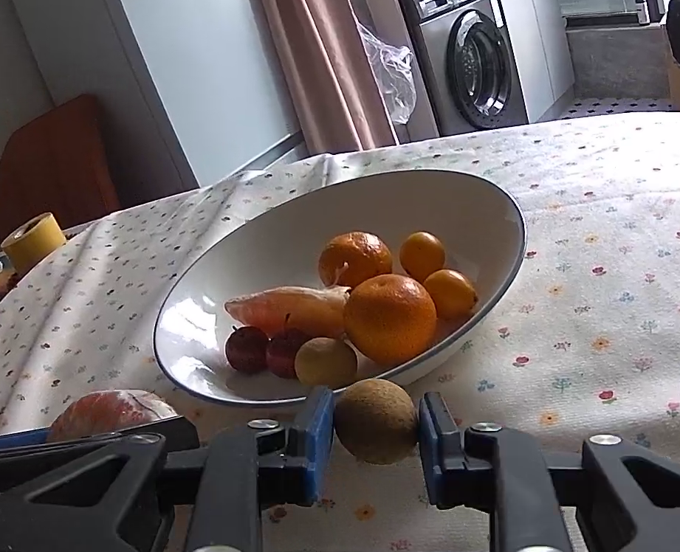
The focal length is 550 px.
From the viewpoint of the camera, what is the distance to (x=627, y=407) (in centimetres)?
18.7

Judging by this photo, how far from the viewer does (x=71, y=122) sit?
1.136 metres

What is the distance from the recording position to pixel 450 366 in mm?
246

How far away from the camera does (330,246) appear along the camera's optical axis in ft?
0.967

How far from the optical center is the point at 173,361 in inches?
10.43

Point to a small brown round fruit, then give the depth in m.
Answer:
[376, 418], 0.123 m

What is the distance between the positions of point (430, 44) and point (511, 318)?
5.002ft

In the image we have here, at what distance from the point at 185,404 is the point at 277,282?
0.099m

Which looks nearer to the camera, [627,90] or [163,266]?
[163,266]

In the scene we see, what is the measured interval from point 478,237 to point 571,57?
2.619 m

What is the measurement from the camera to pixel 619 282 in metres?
0.249

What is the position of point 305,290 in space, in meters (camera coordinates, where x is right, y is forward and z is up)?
(-0.017, 0.265, -0.007)

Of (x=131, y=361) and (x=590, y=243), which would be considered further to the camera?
(x=131, y=361)

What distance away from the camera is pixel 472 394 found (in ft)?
0.738

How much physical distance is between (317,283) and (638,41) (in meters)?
2.520

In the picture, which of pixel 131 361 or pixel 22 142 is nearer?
pixel 131 361

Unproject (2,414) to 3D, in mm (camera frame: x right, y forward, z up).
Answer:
(-251, 342, -102)

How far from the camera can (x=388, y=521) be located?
0.619 feet
